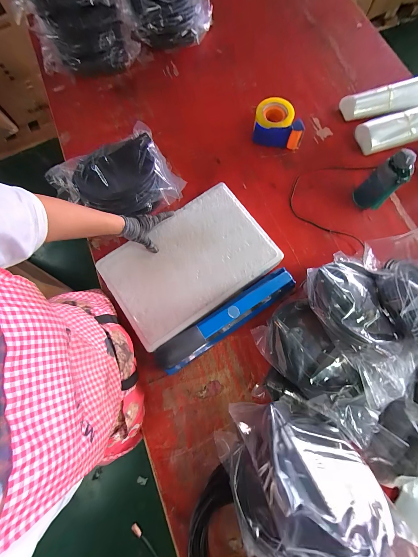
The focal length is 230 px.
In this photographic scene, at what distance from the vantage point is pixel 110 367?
425mm

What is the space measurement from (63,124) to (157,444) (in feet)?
3.555

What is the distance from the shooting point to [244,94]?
760 mm

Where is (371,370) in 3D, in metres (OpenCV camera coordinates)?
(0.348, 0.197, 0.494)

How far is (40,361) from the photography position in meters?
0.254

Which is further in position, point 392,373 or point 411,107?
point 411,107

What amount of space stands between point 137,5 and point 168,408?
47.12 inches

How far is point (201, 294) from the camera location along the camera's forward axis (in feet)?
1.922

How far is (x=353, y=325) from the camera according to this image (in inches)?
18.80

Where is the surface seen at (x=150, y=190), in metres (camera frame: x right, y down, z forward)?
(-0.152, -0.231, 0.605)

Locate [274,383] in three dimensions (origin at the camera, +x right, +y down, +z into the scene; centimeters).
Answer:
(15.3, 24.3, 53.6)

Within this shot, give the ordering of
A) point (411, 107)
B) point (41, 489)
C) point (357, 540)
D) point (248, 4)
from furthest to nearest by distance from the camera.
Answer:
point (248, 4)
point (411, 107)
point (357, 540)
point (41, 489)

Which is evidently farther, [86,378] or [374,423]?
[374,423]

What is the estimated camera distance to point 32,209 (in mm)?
360

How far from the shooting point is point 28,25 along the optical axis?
0.742 meters

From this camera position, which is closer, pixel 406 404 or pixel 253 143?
pixel 406 404

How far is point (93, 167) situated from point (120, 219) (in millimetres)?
219

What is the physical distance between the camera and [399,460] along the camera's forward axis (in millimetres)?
486

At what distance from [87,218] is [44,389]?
0.329 meters

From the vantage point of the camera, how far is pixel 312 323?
0.540 m

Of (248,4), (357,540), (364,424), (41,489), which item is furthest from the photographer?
(248,4)

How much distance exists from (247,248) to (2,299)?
494 millimetres

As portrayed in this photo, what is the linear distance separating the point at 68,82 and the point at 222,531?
1.401 m
